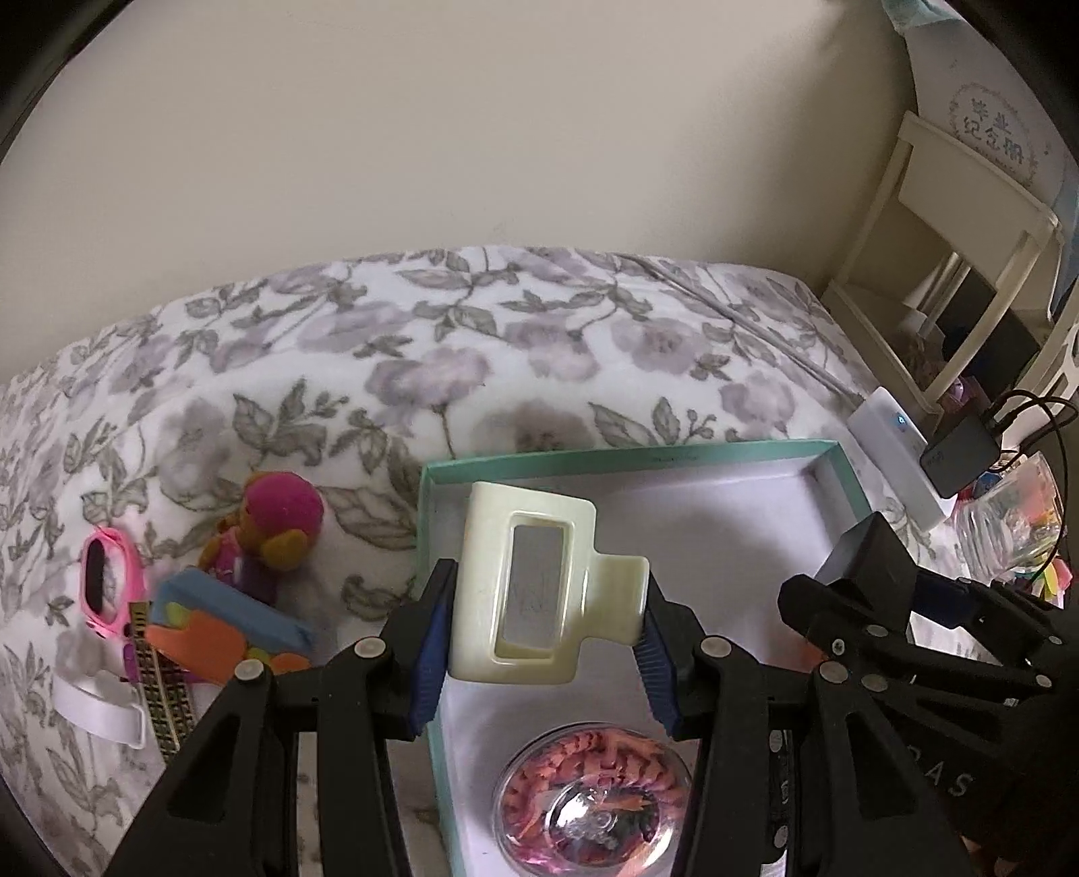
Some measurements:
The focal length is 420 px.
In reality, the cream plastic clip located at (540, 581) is 5 cm wide.
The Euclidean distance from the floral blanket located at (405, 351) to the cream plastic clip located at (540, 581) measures 19 cm.
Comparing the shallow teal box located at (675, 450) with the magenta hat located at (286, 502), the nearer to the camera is the magenta hat.
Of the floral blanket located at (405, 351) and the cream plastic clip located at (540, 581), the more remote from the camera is the floral blanket.
